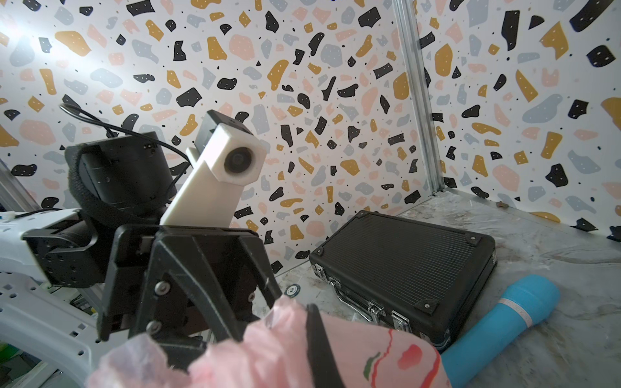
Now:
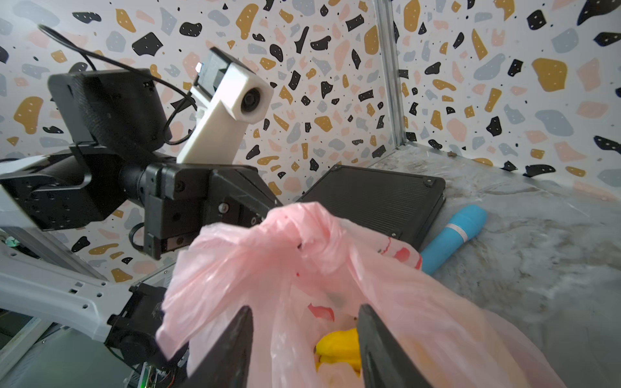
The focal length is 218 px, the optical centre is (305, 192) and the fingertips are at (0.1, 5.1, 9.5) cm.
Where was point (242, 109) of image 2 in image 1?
[227, 169]
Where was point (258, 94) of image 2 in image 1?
[247, 153]
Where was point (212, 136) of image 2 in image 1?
[197, 198]
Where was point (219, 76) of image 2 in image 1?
[208, 136]
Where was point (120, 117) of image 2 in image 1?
[119, 180]
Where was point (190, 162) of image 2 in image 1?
[172, 224]
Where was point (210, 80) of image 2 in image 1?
[201, 139]
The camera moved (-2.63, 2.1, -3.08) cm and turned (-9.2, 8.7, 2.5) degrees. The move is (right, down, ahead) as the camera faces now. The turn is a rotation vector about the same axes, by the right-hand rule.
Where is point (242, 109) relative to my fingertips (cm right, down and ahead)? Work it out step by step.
In image 1: (227, 169)
Lens distortion: small
Corrected for the turn = (227, 169) rotated by (9.2, -8.7, -2.5) degrees = (182, 134)
Parallax in x = 182 − 242 = -60 px
Pixels from centre = 182 − 305 = -123 px
Depth = (focal length × move right − pixels from centre × move ahead) / parallax = (218 × (-2.63) − (-123) × (-3.08)) / (-60) = (-573.34 − 378.84) / (-60) = -952.18 / (-60) = 15.9 cm
Right of the camera ≈ -4.6 cm
Down from the camera ≈ -5.7 cm
From the fingertips = (right, down, depth) − fingertips = (-4.6, -5.7, 15.9) − (0.1, 5.1, 9.5) = (-4.7, -10.8, 6.4) cm
Would closing now pinch that exact spot? no
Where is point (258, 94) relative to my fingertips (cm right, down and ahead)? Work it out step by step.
In image 1: (247, 153)
Lens distortion: small
Corrected for the turn = (247, 153) rotated by (9.2, -8.7, -2.5) degrees = (204, 116)
Parallax in x = 204 − 258 = -54 px
Pixels from centre = 204 − 305 = -101 px
Depth = (focal length × move right − pixels from centre × move ahead) / parallax = (218 × (-2.63) − (-101) × (-3.08)) / (-54) = (-573.34 − 311.08) / (-54) = -884.42 / (-54) = 16.4 cm
Right of the camera ≈ -3.6 cm
Down from the camera ≈ -6.9 cm
From the fingertips = (right, down, depth) − fingertips = (-3.6, -6.9, 16.4) − (0.1, 5.1, 9.5) = (-3.7, -12.0, 6.9) cm
Would closing now pinch that exact spot? no
